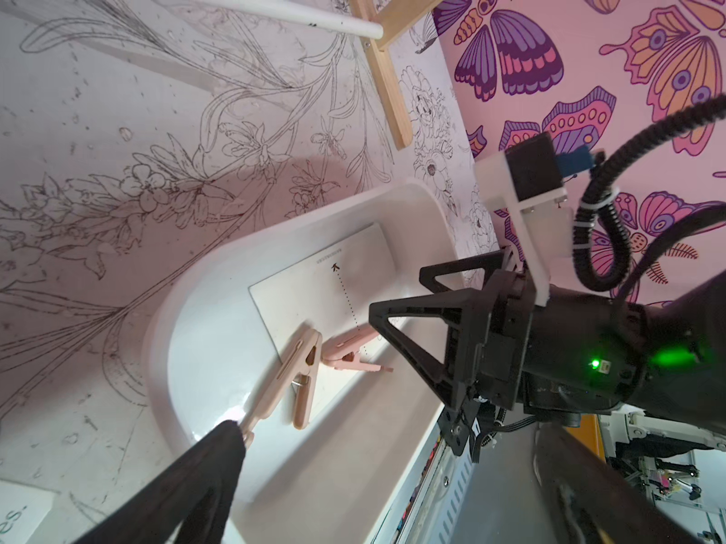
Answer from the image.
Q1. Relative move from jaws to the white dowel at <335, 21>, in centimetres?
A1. Left: 5.0 centimeters / up: 14.7 centimeters / forward: 27.0 centimeters

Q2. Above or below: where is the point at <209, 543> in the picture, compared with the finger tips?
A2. Below

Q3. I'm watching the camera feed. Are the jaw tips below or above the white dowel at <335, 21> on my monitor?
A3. Below

